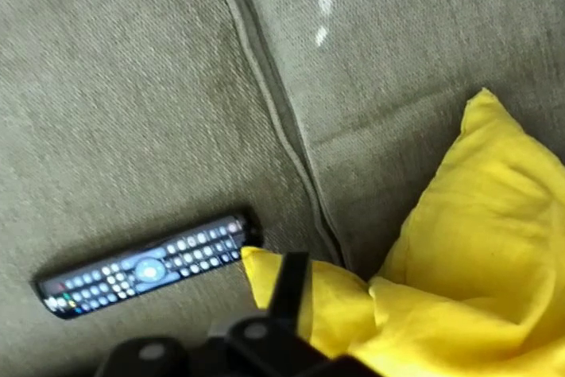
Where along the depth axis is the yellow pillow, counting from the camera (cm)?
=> 39.9
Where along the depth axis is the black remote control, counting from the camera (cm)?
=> 53.9
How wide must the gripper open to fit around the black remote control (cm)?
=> 4.4
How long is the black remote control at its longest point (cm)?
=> 21.2
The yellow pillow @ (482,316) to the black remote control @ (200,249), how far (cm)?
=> 27.3
